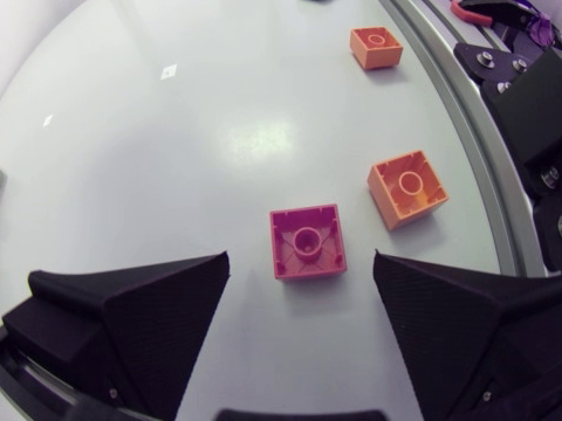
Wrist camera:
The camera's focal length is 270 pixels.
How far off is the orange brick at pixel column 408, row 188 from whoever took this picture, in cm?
about 13 cm
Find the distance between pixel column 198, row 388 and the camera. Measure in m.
about 0.12 m
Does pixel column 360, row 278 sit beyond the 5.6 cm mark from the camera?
yes
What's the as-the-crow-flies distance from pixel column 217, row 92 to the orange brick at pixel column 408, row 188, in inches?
about 6 in
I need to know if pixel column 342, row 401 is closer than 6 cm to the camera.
no
